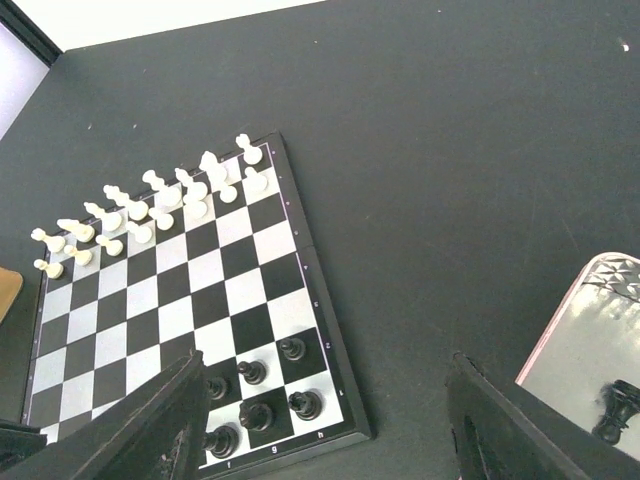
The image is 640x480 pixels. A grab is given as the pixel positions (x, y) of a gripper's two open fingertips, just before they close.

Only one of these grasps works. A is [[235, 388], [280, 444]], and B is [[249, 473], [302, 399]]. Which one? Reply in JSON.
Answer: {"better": "A", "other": "slips"}

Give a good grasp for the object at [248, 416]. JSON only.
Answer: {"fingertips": [[237, 428], [276, 403]]}

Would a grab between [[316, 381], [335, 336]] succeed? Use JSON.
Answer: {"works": false, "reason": "misses"}

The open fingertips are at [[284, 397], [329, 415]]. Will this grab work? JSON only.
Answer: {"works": true}

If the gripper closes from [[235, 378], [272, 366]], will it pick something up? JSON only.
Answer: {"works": true}

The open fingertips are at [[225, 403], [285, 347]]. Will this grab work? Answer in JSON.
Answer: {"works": false, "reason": "blocked"}

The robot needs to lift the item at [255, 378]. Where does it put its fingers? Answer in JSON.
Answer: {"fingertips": [[231, 376], [277, 368]]}

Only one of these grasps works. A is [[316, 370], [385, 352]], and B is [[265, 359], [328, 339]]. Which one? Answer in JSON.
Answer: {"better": "B", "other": "misses"}

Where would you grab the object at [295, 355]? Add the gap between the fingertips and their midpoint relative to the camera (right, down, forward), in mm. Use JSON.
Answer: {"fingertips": [[267, 337], [325, 361]], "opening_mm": 47, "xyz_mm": [-14, 74, 267]}

